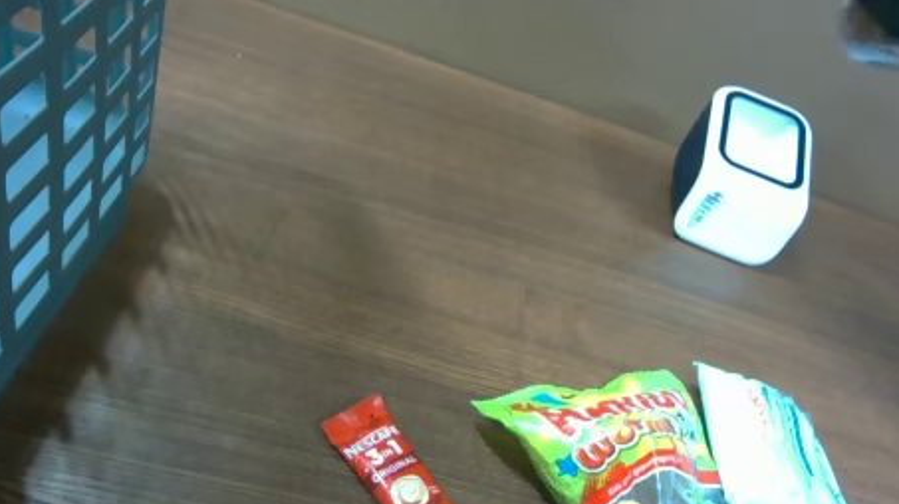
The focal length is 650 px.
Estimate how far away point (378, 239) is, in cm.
42.3
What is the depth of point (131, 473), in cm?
27.9
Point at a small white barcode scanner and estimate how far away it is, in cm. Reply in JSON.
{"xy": [747, 177], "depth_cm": 48.6}
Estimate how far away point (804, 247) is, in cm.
56.8
